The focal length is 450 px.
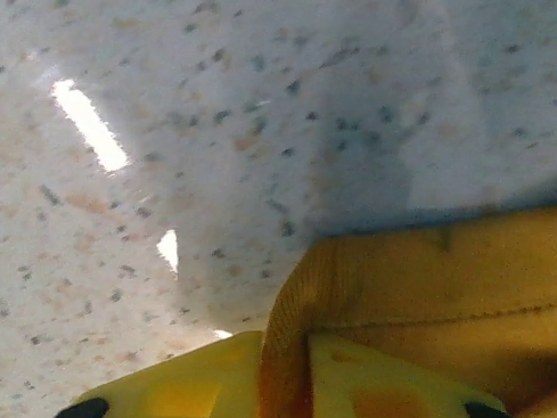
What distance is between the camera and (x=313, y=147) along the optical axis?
0.080 m

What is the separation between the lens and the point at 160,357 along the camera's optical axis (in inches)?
3.99

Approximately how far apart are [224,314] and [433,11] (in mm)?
71

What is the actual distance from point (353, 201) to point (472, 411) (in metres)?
0.039

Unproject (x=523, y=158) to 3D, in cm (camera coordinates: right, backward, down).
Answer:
(4.5, -8.0, -0.9)

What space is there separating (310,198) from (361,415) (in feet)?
0.123

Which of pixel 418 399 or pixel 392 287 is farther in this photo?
pixel 392 287

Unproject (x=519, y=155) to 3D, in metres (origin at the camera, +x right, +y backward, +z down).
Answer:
(0.044, -0.080, -0.010)

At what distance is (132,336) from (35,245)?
28 millimetres

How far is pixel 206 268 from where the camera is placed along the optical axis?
91 mm

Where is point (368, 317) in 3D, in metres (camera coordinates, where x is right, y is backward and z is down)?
(0.018, -0.089, 0.022)

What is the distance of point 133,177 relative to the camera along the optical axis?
8.3 centimetres

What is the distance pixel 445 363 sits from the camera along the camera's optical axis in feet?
0.309

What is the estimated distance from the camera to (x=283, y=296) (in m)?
0.086

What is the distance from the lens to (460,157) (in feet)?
0.263

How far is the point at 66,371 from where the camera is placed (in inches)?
4.08

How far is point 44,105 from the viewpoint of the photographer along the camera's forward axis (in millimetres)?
77

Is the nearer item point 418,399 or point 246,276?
point 418,399

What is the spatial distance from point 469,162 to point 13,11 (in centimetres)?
8.3

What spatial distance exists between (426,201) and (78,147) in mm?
66
